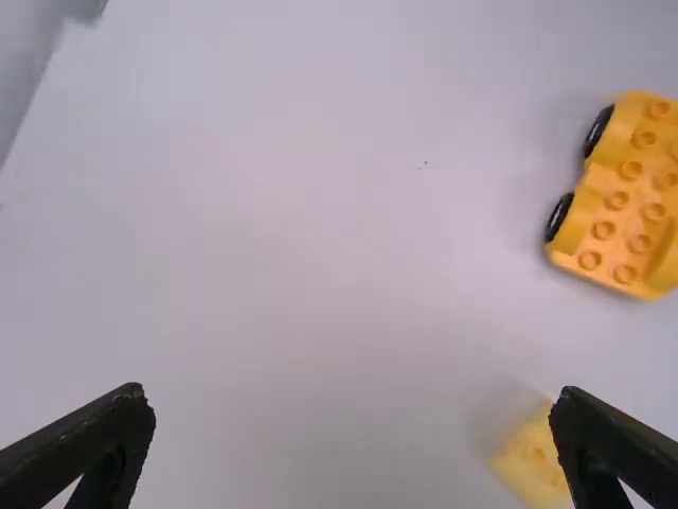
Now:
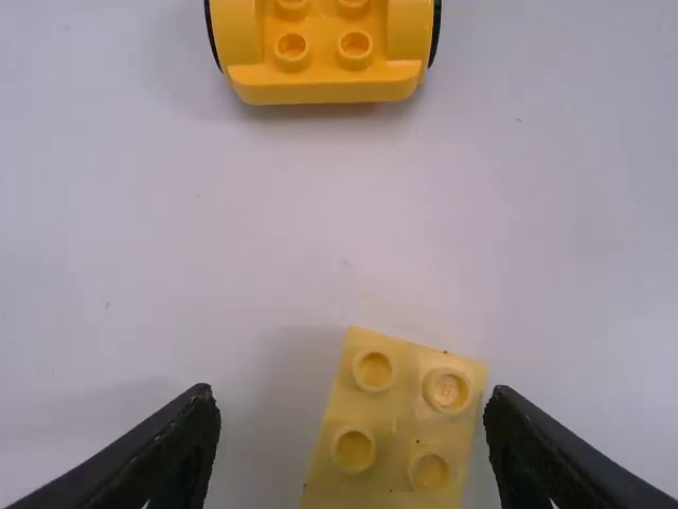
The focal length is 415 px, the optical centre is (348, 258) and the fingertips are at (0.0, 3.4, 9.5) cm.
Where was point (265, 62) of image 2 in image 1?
[573, 256]
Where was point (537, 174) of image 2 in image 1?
out of view
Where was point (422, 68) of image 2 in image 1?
[662, 295]
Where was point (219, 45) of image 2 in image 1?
[555, 241]
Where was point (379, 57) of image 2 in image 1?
[638, 281]
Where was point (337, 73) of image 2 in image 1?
[609, 280]
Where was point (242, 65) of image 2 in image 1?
[560, 252]
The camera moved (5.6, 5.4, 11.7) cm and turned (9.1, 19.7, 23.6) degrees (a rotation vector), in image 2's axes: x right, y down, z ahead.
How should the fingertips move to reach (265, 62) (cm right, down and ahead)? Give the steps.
Match in image 1: (573, 256)
Lens distortion: small
Without the rotation = (573, 256) rotated by (-9.1, -19.7, -23.6) degrees = (411, 265)
Shift in y = 265 - 62 = 203 px
Pixels from centre = 265 - 258 = 7 px
Depth = (focal length · move down - pixels from centre · move ahead) / shift = (415 · 5.4 - 7 · 11.7) / 203 = (2241 - 81.9) / 203 = 2159.1 / 203 = 10.6 cm
Right of the camera = (x - centre x) · depth / focal length = (265 - 348) · 10.6 / 415 = -2.1 cm
Down from the camera = (y - centre y) · depth / focal length = (62 - 258) · 10.6 / 415 = -5.0 cm
From the fingertips = (right, down, depth) - fingertips = (-2.1, -5.0, 10.6) - (0.0, 3.4, 9.5) = (-2.1, -8.4, 1.1) cm
Would closing now pinch that exact spot? no
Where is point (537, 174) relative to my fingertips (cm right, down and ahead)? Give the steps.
Match in image 1: out of view, so can't triangulate
Estimated depth ≈ 12.3 cm
Right of the camera = (x - centre x) · depth / focal length = (537 - 348) · 12.3 / 415 = 5.6 cm
Down from the camera = (y - centre y) · depth / focal length = (174 - 258) · 12.3 / 415 = -2.5 cm
From the fingertips = (right, down, depth) - fingertips = (5.6, -2.5, 12.3) - (0.0, 3.4, 9.5) = (5.6, -5.9, 2.8) cm
Would closing now pinch that exact spot? no
